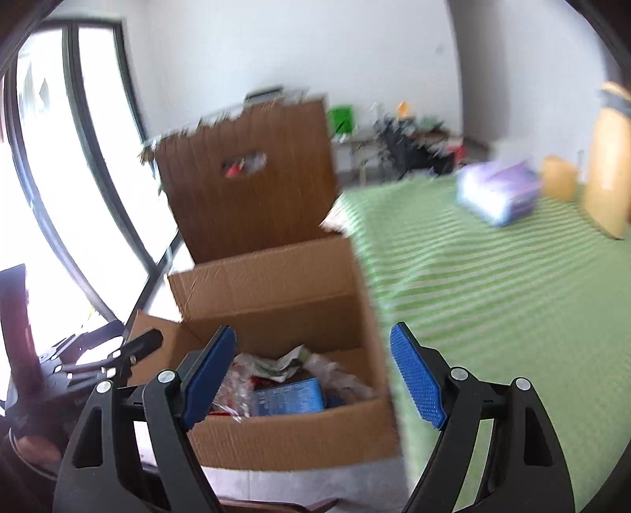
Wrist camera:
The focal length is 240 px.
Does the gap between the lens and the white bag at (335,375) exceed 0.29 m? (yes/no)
Yes.
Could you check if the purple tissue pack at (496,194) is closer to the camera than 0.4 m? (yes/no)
Yes.
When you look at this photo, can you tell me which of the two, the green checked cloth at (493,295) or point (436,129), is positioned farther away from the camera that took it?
Point (436,129).
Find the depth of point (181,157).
0.439 m.
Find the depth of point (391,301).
0.220 m.
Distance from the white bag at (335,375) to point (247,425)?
0.188 m.
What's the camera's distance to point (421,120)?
1.676 m.
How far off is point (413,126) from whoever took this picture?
1.723 m.
